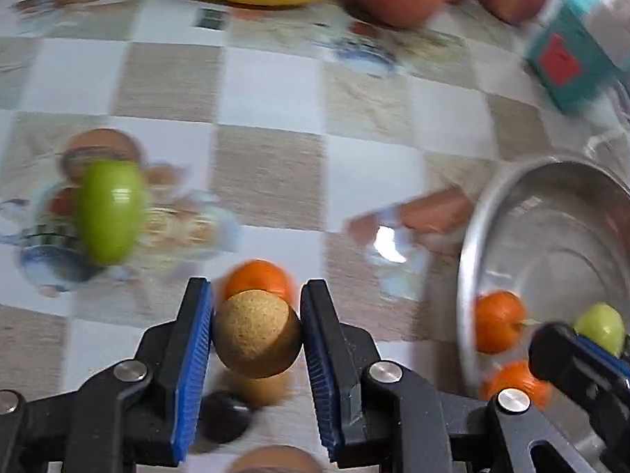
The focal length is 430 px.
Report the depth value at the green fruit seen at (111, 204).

198 millimeters

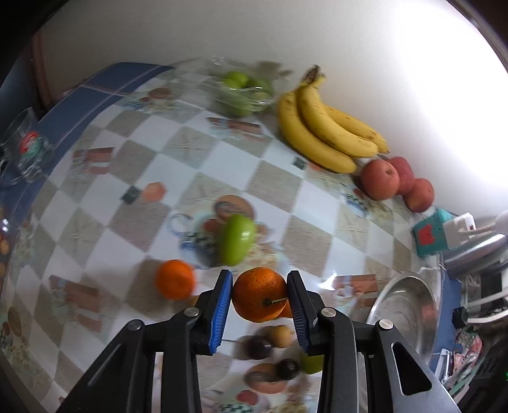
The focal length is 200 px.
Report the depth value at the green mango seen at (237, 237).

189 millimeters

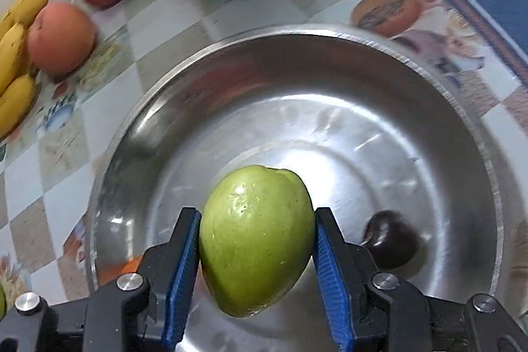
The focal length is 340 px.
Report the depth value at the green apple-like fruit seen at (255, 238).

96 millimeters

